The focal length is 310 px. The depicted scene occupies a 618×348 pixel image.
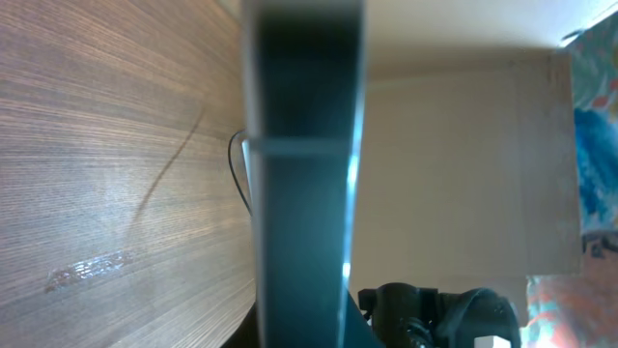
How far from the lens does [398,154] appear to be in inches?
38.38

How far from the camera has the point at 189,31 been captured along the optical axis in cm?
45.1

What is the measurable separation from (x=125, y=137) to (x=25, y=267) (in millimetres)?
148

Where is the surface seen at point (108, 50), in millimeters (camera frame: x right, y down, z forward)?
(-208, -128, 320)

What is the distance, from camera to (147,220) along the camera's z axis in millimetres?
361

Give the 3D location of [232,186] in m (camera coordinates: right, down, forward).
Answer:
(-0.137, 0.020, 0.554)

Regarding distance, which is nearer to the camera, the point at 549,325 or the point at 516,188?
the point at 516,188

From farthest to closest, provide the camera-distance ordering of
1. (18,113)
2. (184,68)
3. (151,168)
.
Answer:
1. (184,68)
2. (151,168)
3. (18,113)

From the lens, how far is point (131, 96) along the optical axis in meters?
0.347

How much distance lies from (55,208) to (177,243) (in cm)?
16.4

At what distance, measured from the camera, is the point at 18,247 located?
0.779ft

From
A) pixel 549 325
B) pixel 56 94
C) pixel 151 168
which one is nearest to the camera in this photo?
pixel 56 94

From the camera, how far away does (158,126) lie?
0.386 m

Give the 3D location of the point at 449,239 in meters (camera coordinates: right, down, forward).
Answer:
(0.423, 0.195, 0.943)

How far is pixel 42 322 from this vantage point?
0.823 ft

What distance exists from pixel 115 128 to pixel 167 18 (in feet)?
0.580

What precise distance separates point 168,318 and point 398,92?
85.9cm

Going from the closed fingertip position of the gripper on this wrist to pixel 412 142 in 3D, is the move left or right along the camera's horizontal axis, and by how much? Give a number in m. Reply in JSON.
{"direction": "right", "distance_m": 0.318}

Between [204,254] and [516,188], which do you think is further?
[516,188]

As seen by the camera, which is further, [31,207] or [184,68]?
[184,68]

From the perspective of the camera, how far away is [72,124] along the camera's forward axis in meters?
0.281

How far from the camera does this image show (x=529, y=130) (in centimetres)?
89.1

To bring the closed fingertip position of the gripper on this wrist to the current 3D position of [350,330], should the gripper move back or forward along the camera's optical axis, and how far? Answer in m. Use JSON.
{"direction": "back", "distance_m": 0.036}

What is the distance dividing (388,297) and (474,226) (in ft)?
2.440

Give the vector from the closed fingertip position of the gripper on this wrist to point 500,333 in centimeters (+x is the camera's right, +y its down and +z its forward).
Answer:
(16.8, 10.5, 17.6)

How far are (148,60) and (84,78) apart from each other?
0.307 feet

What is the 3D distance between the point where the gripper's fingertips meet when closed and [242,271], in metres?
0.524
